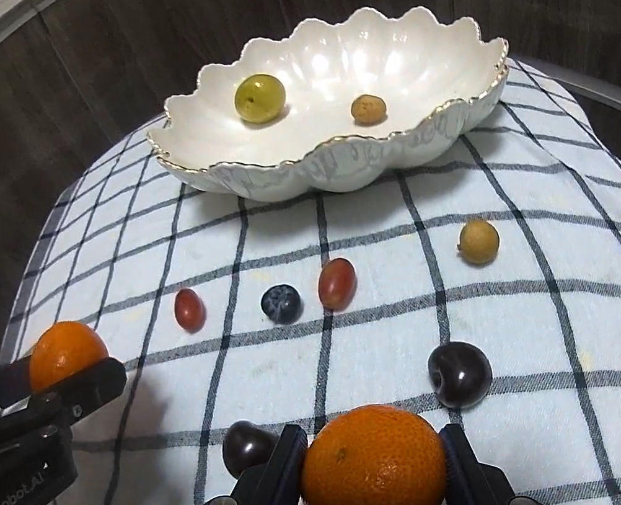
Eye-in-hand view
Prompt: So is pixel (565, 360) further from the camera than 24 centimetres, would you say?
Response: no

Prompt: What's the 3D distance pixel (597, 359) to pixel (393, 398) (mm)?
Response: approx. 101 millimetres

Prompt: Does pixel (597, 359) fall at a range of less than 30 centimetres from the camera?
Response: yes

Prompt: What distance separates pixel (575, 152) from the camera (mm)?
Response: approx. 226 millimetres

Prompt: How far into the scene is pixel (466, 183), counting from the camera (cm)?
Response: approx. 23.5 centimetres

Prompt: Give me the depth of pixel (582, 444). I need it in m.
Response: approx. 0.114 metres

